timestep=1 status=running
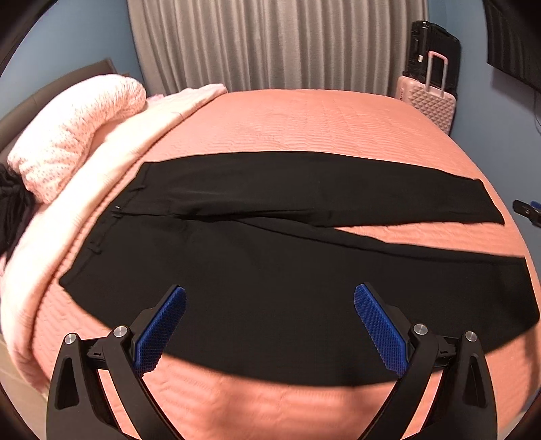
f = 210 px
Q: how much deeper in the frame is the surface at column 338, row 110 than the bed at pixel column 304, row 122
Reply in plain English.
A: The distance from the camera to the surface at column 338, row 110 exceeds that to the bed at pixel column 304, row 122 by 9.2 cm.
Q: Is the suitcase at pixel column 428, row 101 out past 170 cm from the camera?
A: No.
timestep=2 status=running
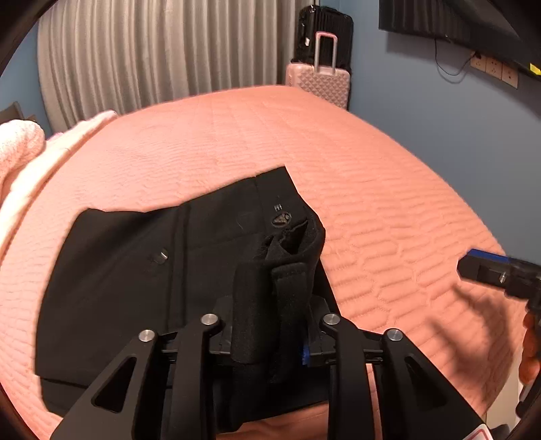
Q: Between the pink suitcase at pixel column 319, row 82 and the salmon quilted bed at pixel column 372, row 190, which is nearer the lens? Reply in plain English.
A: For the salmon quilted bed at pixel column 372, row 190 versus the pink suitcase at pixel column 319, row 82, closer to the camera is the salmon quilted bed.
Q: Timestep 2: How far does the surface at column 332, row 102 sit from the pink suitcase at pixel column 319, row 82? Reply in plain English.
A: In the real scene, the pink suitcase at pixel column 319, row 82 and the surface at column 332, row 102 are separated by 19.3 cm, point to point.
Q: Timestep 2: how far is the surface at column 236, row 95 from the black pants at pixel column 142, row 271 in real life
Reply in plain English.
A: The real-world distance between the black pants at pixel column 142, row 271 and the surface at column 236, row 95 is approximately 98.7 cm.
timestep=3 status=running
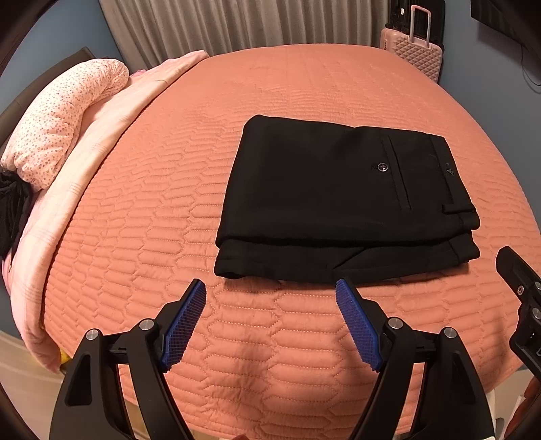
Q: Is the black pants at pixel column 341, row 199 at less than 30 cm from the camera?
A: Yes.
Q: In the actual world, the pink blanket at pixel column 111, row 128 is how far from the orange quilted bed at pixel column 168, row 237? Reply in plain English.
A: The segment joining the pink blanket at pixel column 111, row 128 and the orange quilted bed at pixel column 168, row 237 has a length of 50.8 cm.
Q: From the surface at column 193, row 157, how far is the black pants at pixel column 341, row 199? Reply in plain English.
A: Measured point to point, the surface at column 193, row 157 and the black pants at pixel column 341, row 199 are 27.2 cm apart.
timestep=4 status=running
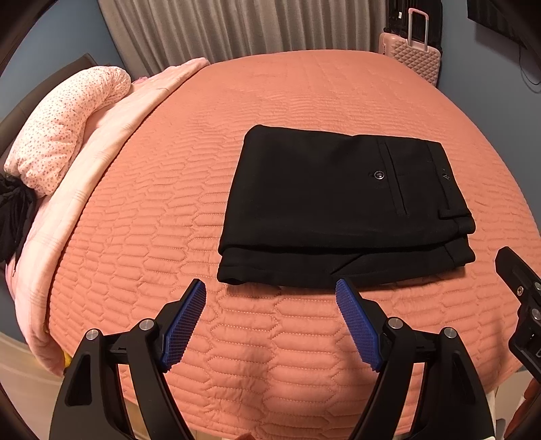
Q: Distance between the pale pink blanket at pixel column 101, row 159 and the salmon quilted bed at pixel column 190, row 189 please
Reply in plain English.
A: The estimated distance from the salmon quilted bed at pixel column 190, row 189 to the pale pink blanket at pixel column 101, row 159 is 38.3 cm.
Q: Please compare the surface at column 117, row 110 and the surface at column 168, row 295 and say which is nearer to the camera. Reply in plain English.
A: Of the surface at column 117, row 110 and the surface at column 168, row 295, the lower depth value goes to the surface at column 168, row 295.
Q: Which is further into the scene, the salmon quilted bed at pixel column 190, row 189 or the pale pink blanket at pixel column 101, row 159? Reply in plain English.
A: Between the pale pink blanket at pixel column 101, row 159 and the salmon quilted bed at pixel column 190, row 189, the one that lies farther from the camera is the pale pink blanket.
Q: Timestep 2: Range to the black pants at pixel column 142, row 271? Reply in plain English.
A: From the lens, the black pants at pixel column 142, row 271 is about 16.5 cm away.
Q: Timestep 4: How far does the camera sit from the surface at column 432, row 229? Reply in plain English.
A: Along the camera's viewing axis, the surface at column 432, row 229 is 19.0 cm out.
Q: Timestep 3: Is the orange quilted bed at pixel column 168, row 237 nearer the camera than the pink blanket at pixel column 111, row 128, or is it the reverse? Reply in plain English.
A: Of the orange quilted bed at pixel column 168, row 237 and the pink blanket at pixel column 111, row 128, the shallower in depth is the orange quilted bed.
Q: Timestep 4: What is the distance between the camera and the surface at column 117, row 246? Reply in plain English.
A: The distance from the camera to the surface at column 117, row 246 is 28.9 cm.
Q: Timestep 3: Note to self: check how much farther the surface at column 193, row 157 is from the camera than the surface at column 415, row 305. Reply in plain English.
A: Subtracting the depth of the surface at column 415, row 305 from that of the surface at column 193, row 157 gives 17.4 cm.
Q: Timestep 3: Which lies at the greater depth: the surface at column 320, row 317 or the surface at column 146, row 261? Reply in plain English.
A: Looking at the surface at column 320, row 317 and the surface at column 146, row 261, the one further back is the surface at column 146, row 261.
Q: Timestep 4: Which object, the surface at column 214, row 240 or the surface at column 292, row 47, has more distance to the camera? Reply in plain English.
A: Of the surface at column 214, row 240 and the surface at column 292, row 47, the one sitting further away is the surface at column 292, row 47.
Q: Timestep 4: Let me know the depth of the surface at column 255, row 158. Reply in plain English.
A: The range from the camera to the surface at column 255, row 158 is 29.2 cm.
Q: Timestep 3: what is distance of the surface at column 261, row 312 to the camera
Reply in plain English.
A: The estimated depth of the surface at column 261, row 312 from the camera is 19.8 cm.
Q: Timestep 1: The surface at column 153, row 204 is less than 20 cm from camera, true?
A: No.
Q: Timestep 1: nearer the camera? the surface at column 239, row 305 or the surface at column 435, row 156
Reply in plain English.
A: Weighing the surface at column 239, row 305 against the surface at column 435, row 156 for camera distance, the nearer is the surface at column 239, row 305.
